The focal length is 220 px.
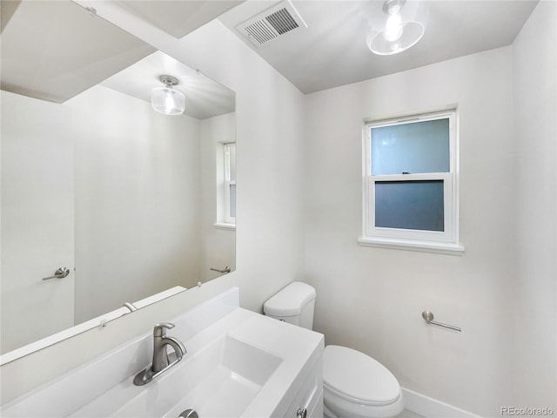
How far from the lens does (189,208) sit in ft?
3.46

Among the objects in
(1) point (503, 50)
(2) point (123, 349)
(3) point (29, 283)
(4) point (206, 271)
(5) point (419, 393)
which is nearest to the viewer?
(3) point (29, 283)

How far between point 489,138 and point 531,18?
58 cm

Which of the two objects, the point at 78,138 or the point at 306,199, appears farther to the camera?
the point at 306,199

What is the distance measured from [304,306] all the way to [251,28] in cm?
171

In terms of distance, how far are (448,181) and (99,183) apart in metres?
1.96

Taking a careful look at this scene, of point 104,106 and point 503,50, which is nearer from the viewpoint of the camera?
point 104,106

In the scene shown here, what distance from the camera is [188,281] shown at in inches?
38.9

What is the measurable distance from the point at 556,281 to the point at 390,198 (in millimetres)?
944

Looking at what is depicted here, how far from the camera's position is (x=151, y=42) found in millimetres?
822

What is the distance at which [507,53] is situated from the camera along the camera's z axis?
1286 mm

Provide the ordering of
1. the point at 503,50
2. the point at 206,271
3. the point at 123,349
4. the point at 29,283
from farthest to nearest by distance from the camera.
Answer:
the point at 503,50 > the point at 206,271 > the point at 123,349 > the point at 29,283

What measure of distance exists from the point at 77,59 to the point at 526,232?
6.91 feet

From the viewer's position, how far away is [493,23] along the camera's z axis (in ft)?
3.69

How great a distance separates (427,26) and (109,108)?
1582 mm

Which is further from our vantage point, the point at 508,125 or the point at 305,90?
the point at 305,90

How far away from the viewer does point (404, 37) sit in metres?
1.06

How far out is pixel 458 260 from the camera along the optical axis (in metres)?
1.44

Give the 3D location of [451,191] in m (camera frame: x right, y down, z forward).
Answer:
(1.20, -0.12, 1.51)

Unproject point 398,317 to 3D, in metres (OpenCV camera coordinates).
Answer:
(0.89, 0.80, 1.61)

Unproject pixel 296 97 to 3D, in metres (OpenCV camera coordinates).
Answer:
(0.15, -0.92, 1.81)

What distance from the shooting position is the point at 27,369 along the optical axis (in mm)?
569

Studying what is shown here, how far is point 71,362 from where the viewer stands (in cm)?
64
